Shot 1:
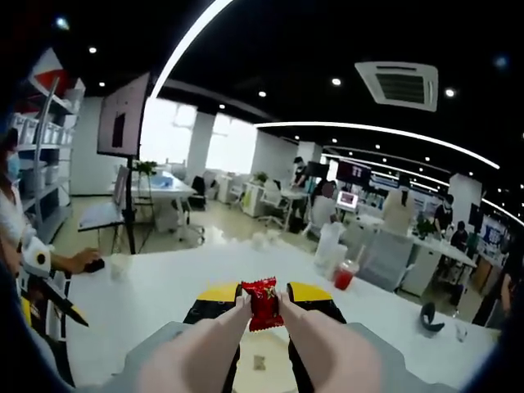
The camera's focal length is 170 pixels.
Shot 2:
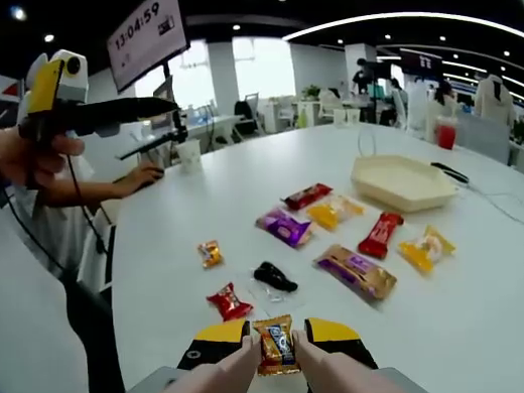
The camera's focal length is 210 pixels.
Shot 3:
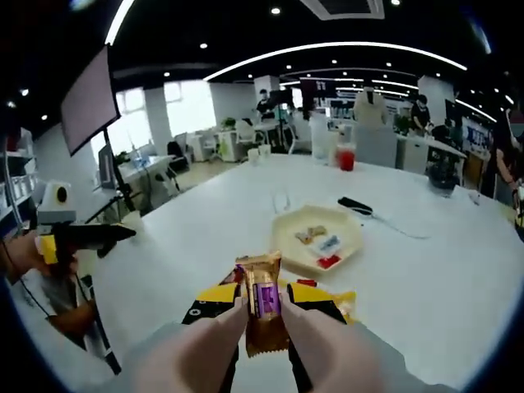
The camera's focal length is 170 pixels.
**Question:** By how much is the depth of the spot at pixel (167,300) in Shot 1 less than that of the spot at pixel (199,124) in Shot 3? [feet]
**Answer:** 15.0

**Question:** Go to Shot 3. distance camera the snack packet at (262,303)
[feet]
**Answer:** 0.3

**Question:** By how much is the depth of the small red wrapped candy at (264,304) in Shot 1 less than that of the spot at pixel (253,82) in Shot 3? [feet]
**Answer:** 19.6

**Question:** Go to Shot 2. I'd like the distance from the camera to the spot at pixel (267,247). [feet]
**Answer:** 0.8

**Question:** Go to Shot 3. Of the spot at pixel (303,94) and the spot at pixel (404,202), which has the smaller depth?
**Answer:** spot at pixel (404,202)

